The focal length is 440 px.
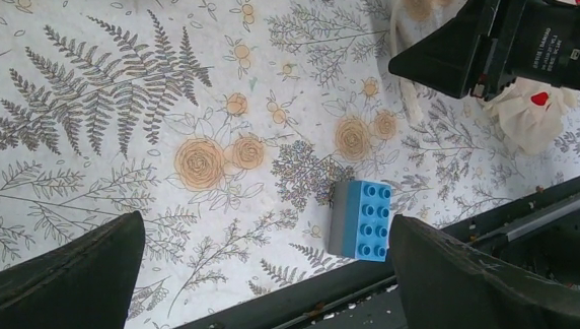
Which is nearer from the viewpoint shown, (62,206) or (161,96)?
(62,206)

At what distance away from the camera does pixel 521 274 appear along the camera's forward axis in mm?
95

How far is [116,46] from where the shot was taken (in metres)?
0.307

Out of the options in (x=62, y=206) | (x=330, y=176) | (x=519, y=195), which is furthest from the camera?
(x=519, y=195)

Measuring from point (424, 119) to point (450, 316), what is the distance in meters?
0.372

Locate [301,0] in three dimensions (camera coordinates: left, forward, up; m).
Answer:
(-0.010, 0.387, 0.144)

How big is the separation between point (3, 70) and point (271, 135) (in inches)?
7.67

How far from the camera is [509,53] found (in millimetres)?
332

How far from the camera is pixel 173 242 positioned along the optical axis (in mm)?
317

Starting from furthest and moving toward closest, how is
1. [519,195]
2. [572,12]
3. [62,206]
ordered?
[519,195], [572,12], [62,206]

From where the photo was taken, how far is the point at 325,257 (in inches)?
15.00

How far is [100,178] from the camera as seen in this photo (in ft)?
0.970

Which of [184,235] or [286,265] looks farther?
[286,265]

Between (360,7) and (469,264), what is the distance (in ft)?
1.200

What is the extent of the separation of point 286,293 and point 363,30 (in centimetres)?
25.2

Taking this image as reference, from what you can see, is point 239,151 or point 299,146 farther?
point 299,146

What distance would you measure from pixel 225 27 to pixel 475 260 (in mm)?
297

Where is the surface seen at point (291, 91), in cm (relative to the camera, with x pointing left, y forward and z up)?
(-0.1, 37.6, 6.2)

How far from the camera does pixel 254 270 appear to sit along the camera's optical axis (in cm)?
34.7

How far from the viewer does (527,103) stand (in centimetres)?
48.6

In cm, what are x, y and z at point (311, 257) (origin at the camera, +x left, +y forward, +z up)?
(-1.8, 37.4, -8.0)

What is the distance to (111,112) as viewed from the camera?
302mm

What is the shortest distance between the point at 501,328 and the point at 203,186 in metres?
0.273
